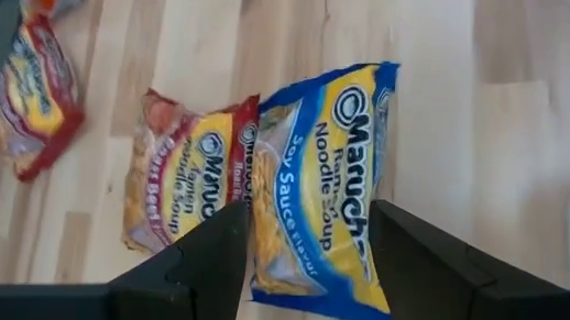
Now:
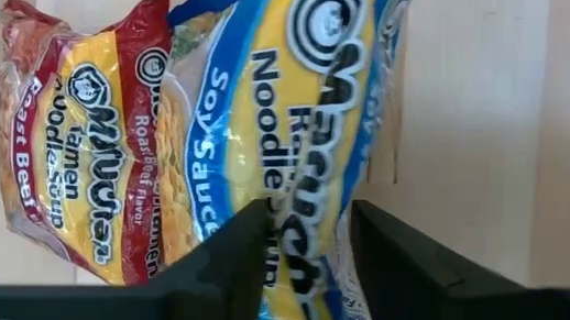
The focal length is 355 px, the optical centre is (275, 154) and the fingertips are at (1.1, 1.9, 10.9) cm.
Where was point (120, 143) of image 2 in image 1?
[221, 179]
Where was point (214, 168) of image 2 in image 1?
[293, 187]
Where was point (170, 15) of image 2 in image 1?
[259, 106]
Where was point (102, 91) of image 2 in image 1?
[219, 147]
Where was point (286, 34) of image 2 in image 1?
[331, 114]
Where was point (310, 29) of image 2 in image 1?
[342, 110]
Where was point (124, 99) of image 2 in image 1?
[230, 152]
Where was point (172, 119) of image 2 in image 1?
[264, 165]
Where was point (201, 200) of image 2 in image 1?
[283, 207]
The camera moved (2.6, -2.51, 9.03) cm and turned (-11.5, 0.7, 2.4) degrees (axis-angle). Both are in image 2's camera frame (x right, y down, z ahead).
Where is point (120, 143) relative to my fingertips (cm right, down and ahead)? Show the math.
Match in image 1: (221, 179)
Lens distortion: small
With the camera's turn undone = (221, 179) rotated by (11.5, -0.7, -2.4) degrees = (216, 110)
Disparity in x = 216 - 120 = 96 px
Pixels from centre = 216 - 275 = -59 px
Depth = (focal length * move right - pixels from centre * move ahead) / disparity = (355 * 2.6 - (-59) * 9.03) / 96 = (923 - (-532.77)) / 96 = 1455.77 / 96 = 15.2 cm
Right of the camera = (x - centre x) * depth / focal length = (120 - 275) * 15.2 / 355 = -6.6 cm
Down from the camera = (y - centre y) * depth / focal length = (143 - 154) * 15.2 / 355 = -0.5 cm
From the fingertips = (right, down, depth) - fingertips = (-6.6, -0.5, 15.2) - (1.1, 1.9, 10.9) = (-7.7, -2.4, 4.3) cm
Between the fingers? no
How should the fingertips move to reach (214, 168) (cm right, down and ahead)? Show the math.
Match in image 1: (293, 187)
Lens distortion: small
With the camera's turn undone = (293, 187) rotated by (11.5, -0.7, -2.4) degrees = (289, 115)
Disparity in x = 289 - 214 = 75 px
Pixels from centre = 289 - 275 = 14 px
Depth = (focal length * move right - pixels from centre * move ahead) / disparity = (355 * 2.6 - 14 * 9.03) / 75 = (923 - 126.42) / 75 = 796.58 / 75 = 10.6 cm
Right of the camera = (x - centre x) * depth / focal length = (214 - 275) * 10.6 / 355 = -1.8 cm
Down from the camera = (y - centre y) * depth / focal length = (168 - 154) * 10.6 / 355 = 0.4 cm
From the fingertips = (right, down, depth) - fingertips = (-1.8, 0.4, 10.6) - (1.1, 1.9, 10.9) = (-2.9, -1.5, -0.3) cm
Between the fingers? maybe
